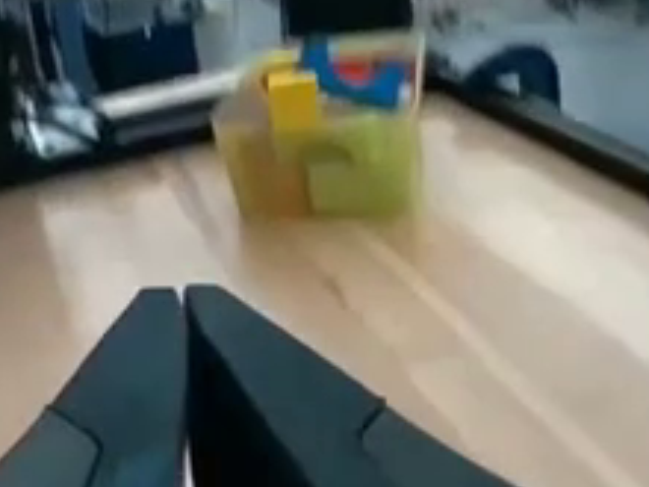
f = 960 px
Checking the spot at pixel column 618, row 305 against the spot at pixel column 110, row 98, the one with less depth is the spot at pixel column 618, row 305.
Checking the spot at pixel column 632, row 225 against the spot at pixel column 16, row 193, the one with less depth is the spot at pixel column 632, row 225.
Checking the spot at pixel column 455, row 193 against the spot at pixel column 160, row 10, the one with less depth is the spot at pixel column 455, row 193.
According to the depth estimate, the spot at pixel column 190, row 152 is 747mm from the camera.
